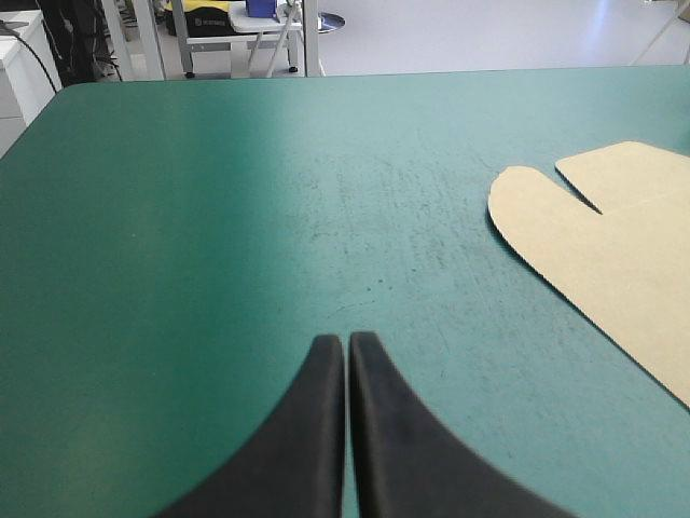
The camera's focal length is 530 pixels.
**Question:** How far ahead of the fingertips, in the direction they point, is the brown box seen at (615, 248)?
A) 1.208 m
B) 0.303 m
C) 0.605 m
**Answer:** B

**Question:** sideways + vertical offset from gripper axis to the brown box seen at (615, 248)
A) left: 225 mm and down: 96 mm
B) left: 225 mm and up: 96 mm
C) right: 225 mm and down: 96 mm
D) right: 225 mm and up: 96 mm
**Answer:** C

